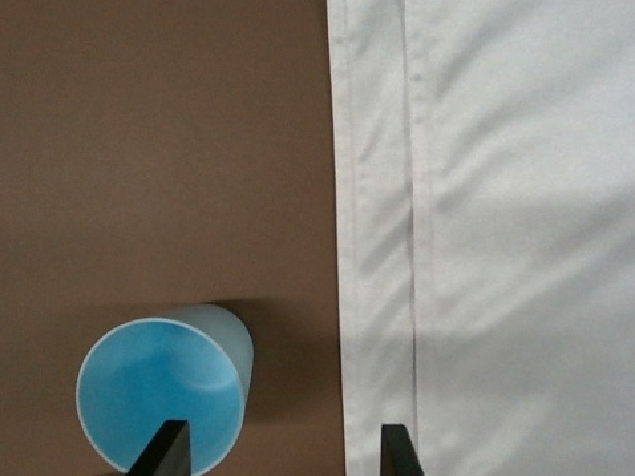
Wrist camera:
The blue cup located at x=181, y=366 lands on which side, left or right, if the image is flipped side-to-side?
Right

If you stood opposite the camera facing the lens, which side is the blue cup located at x=181, y=366 on, left or right?
Right

